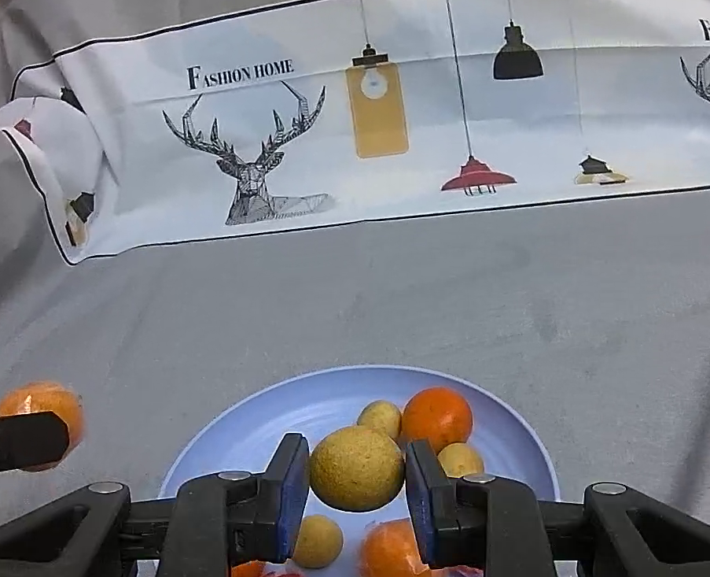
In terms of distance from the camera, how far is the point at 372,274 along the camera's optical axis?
1.641ft

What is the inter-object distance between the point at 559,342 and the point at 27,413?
0.327 metres

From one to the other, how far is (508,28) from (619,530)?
0.644 meters

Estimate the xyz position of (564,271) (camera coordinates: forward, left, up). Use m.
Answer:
(0.458, -0.169, 0.014)

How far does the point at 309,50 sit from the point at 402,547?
57.9cm

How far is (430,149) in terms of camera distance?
666 mm

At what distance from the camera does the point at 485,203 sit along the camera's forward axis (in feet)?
1.921

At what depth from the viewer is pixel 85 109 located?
2.166 feet

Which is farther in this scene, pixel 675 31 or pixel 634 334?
pixel 675 31

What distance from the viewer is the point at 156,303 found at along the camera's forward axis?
0.508m

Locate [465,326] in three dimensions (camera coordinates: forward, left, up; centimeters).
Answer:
(41.8, -7.9, -2.7)

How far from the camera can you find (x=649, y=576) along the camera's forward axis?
0.060m

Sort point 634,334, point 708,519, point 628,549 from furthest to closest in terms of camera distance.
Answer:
point 634,334 > point 708,519 > point 628,549

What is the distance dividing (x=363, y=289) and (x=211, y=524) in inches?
15.95

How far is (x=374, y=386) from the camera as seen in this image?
1.151 ft

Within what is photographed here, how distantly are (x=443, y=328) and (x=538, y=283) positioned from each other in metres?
0.092

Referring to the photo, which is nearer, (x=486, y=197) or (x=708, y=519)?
(x=708, y=519)

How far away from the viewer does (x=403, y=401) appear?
1.125 ft

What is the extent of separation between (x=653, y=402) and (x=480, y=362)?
0.389 ft

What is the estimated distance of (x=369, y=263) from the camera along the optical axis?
1.691 ft

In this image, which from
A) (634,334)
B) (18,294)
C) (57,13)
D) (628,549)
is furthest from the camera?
(57,13)

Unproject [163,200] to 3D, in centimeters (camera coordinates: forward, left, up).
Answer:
(69.1, 23.3, 10.9)

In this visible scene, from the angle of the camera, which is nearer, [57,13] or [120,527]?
[120,527]
